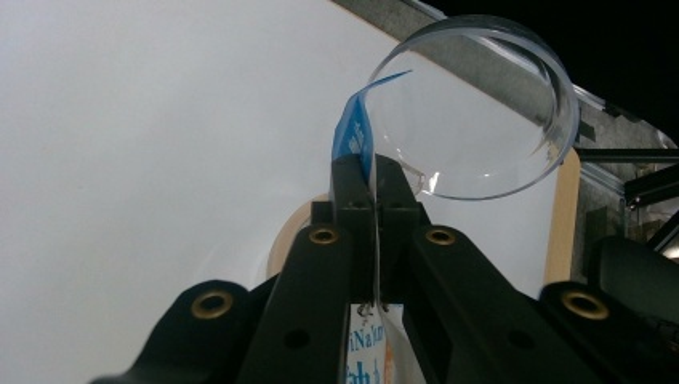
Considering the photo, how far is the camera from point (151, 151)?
0.243m

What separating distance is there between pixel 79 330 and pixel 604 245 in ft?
1.558

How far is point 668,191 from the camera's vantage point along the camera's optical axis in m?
1.217

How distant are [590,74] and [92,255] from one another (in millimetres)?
1554

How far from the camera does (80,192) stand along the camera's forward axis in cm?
22.1

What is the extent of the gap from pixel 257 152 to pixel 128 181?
8.8cm

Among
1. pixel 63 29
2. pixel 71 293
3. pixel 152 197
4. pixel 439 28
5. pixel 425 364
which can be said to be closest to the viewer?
pixel 425 364

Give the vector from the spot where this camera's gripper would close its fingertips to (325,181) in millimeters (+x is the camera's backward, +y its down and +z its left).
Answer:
(-167, -4, 15)

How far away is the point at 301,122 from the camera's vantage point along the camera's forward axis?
0.944 feet

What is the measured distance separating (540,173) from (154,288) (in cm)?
22.0

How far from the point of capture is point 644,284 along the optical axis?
0.363m

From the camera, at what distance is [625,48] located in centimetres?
109.0

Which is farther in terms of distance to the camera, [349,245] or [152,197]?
[152,197]

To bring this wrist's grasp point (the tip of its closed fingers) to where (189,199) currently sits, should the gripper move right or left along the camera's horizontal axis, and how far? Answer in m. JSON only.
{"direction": "left", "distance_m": 0.108}

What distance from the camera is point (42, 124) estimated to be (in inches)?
9.00

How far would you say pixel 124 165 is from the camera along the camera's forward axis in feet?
0.770

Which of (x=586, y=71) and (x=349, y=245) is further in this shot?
(x=586, y=71)

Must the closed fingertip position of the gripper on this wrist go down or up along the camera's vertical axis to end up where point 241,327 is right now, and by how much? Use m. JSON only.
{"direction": "down", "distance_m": 0.027}

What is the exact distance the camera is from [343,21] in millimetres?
342

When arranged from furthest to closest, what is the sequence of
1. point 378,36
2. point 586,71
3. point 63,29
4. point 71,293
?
point 586,71
point 378,36
point 63,29
point 71,293

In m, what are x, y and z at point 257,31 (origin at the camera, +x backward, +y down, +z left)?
(-0.307, -0.143, 0.073)

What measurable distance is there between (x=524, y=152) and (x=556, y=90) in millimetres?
33

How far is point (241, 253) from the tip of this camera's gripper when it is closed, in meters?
0.155

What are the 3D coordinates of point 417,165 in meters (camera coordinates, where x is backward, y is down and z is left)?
(-0.161, -0.012, -0.036)

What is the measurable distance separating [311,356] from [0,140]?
0.276 m

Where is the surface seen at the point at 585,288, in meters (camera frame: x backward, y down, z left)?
(-0.064, 0.018, -0.046)

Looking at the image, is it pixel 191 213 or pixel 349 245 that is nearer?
pixel 349 245
